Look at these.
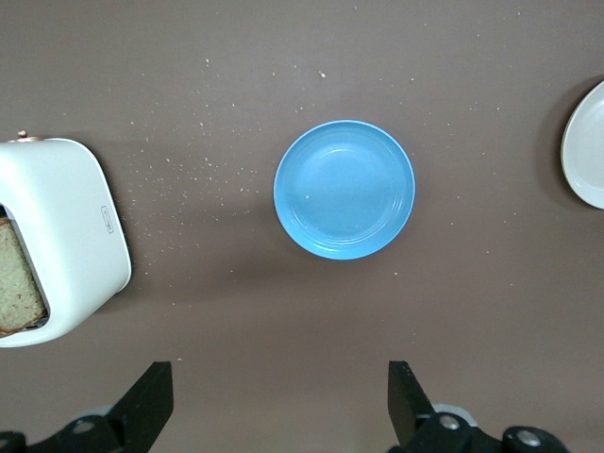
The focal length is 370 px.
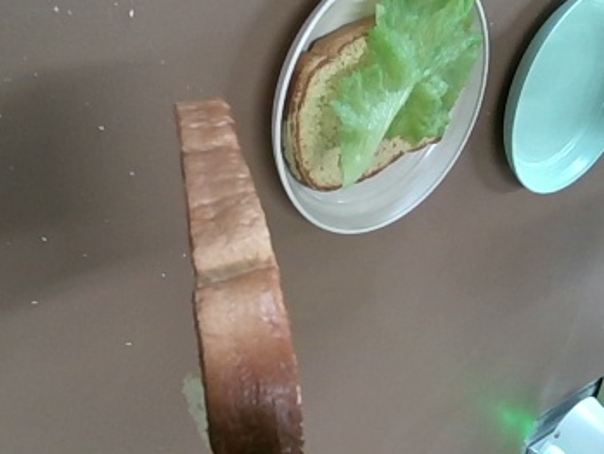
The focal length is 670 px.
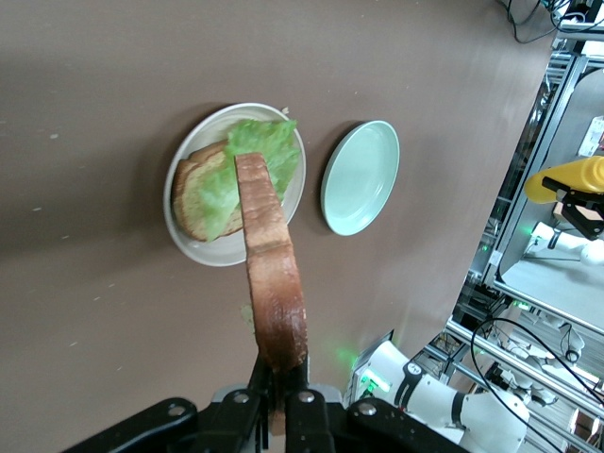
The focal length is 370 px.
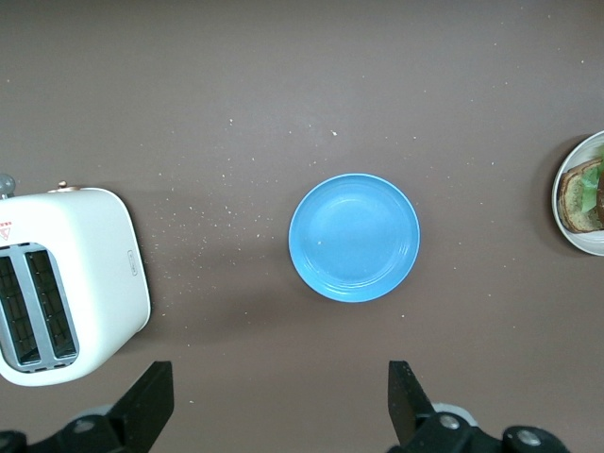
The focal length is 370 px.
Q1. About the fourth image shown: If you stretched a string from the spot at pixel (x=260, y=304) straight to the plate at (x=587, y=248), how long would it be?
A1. 0.52 m

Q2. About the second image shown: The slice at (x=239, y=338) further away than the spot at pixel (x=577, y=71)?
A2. no

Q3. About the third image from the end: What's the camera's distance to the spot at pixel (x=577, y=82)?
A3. 0.64 m

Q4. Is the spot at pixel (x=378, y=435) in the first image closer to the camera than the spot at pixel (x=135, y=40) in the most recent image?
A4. no

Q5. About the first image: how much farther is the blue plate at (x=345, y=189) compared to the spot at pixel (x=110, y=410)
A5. 0.42 m

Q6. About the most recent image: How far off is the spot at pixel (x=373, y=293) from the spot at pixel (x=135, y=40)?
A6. 0.51 m

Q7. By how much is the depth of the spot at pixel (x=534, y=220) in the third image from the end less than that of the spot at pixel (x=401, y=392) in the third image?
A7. 0.24 m

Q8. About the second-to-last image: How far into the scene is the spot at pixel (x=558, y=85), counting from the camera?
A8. 1.64 m

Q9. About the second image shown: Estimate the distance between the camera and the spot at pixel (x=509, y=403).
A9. 0.90 m

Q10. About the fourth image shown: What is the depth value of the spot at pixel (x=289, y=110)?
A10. 0.54 m

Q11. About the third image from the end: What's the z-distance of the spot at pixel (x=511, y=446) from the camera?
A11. 0.98 m

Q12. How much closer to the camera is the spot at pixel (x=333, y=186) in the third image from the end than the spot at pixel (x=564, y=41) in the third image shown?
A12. 1.11 m

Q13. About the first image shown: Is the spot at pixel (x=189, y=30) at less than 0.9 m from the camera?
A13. yes

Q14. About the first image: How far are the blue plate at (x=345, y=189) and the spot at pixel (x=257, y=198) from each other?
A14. 0.13 m

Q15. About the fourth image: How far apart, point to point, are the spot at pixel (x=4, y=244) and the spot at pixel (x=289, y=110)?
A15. 0.39 m

